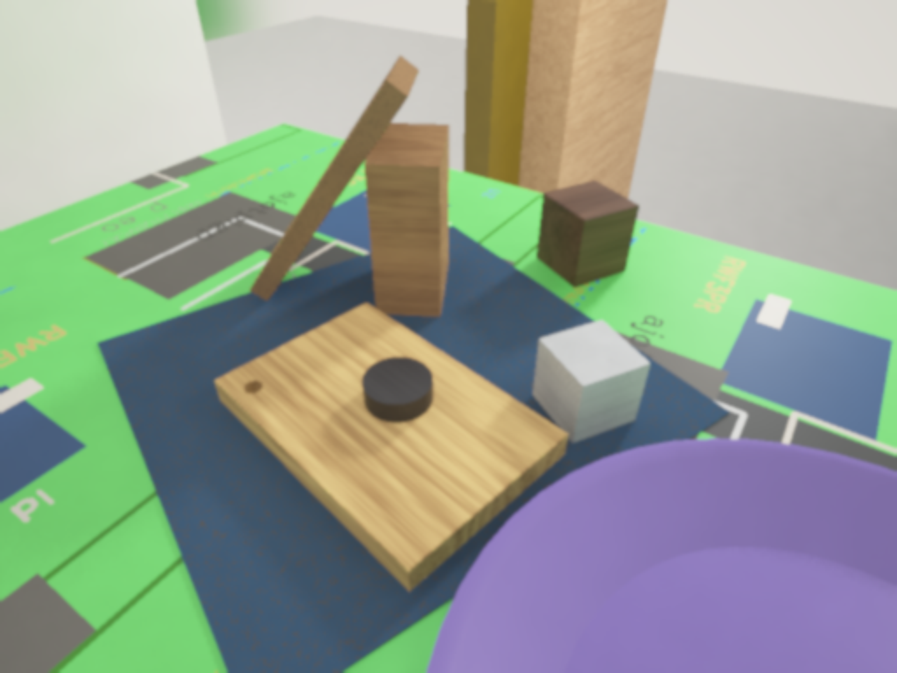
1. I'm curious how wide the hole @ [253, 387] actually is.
10 millimeters
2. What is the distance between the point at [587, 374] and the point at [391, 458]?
100 millimeters
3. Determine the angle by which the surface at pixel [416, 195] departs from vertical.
0°
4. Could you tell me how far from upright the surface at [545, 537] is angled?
62°
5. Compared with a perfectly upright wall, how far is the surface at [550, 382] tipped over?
0°
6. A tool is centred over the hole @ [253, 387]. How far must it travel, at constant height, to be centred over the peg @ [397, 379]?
76 millimeters
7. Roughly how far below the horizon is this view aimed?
38°
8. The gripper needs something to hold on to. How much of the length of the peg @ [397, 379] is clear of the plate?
13 millimeters
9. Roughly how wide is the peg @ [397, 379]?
35 millimeters
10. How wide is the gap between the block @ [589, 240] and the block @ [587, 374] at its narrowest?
90 millimeters
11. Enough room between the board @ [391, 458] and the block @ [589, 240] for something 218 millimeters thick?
no
